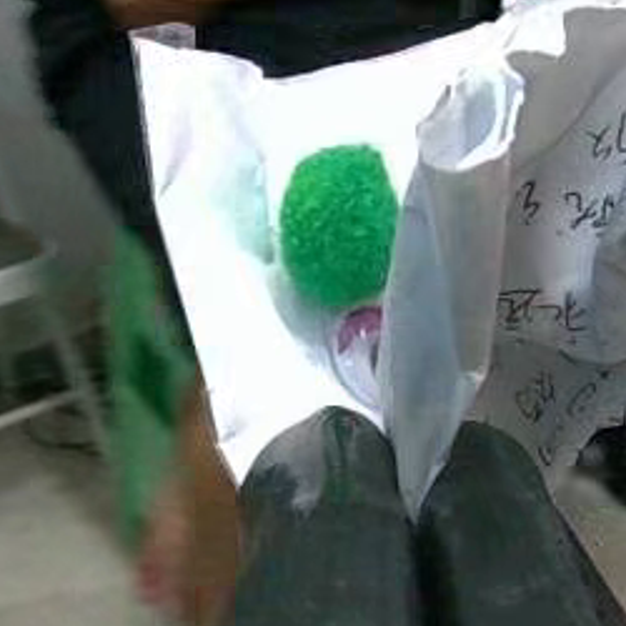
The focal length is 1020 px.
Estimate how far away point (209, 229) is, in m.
0.120
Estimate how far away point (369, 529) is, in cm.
7.0
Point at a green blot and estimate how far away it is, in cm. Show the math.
Position in the image: (339, 224)
Opposite edges: (338, 146), (338, 311)
Span in the image = 311 − 146 = 165 px
Real span ≈ 1.9 cm
Distance from the camera = focal length × real span / span in the image = 1020 × 1.9 / 165 = 11.7 cm
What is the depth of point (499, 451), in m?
0.087
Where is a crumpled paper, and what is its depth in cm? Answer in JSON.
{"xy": [617, 201], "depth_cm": 10.5}
